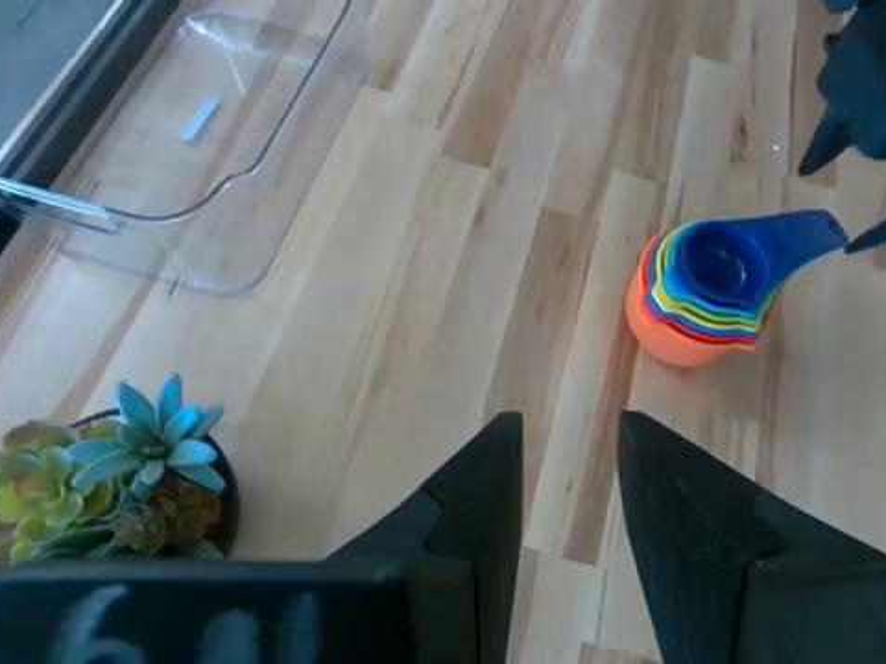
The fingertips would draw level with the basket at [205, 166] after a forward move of 33 cm.
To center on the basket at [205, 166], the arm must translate left.
